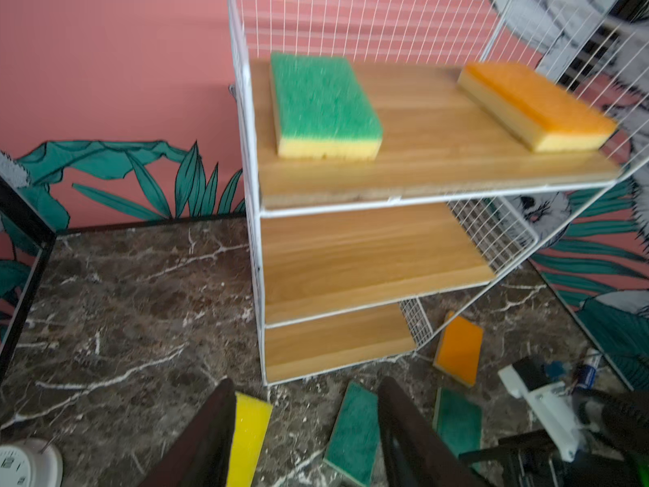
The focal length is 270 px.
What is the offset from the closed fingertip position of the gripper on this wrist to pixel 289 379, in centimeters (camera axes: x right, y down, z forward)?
(-5.6, 17.4, 38.7)

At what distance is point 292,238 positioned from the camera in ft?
1.167

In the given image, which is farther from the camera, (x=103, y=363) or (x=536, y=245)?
(x=103, y=363)

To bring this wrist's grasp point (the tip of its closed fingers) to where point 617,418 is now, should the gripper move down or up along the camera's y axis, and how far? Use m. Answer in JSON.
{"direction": "down", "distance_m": 0.090}

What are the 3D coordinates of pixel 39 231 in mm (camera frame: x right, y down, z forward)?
(-642, -25, 567)

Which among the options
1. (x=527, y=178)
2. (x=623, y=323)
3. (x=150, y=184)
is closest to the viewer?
(x=527, y=178)

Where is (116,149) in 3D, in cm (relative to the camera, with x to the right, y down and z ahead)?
(-41.1, -17.2, 50.5)

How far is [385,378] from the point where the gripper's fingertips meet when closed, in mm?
29

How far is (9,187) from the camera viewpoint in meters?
0.494

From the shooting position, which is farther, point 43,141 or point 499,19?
point 43,141

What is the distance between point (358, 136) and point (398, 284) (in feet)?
0.668

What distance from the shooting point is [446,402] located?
49.7 centimetres

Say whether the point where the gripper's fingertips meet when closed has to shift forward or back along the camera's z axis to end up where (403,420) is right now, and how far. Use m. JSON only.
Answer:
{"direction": "back", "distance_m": 0.020}

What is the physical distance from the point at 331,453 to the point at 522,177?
1.407 ft

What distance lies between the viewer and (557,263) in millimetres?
746

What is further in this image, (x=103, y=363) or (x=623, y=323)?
(x=623, y=323)

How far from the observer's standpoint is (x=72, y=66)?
393 mm

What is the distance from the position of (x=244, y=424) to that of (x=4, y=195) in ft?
2.023

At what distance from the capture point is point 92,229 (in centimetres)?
59.3

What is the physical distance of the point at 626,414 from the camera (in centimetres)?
25.2

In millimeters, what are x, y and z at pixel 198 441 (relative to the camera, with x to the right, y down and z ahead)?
(-31, 45, 66)

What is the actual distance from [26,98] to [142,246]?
30.3 centimetres

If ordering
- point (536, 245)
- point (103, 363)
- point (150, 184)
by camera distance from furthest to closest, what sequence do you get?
1. point (150, 184)
2. point (103, 363)
3. point (536, 245)

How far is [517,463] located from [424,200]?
0.292 metres

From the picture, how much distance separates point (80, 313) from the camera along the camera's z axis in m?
0.492

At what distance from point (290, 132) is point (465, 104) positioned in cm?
19.2

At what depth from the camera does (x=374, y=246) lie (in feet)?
1.202
